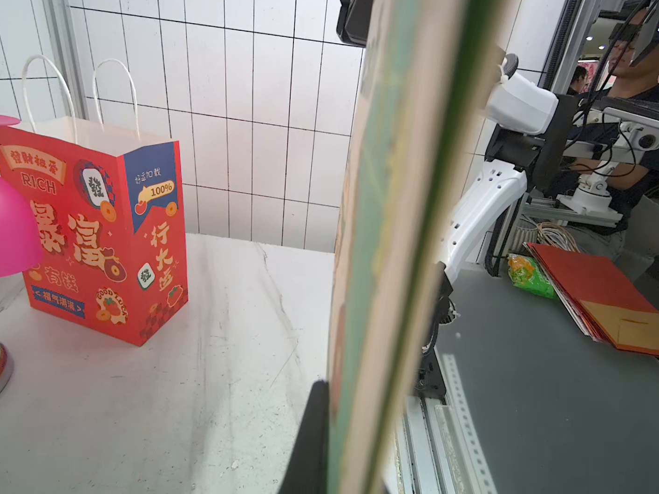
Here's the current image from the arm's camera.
camera-to-bag at column 96, row 174 distance ... 372 mm
the bag at column 96, row 174 side-to-side offset from the jaws ... 268 mm left
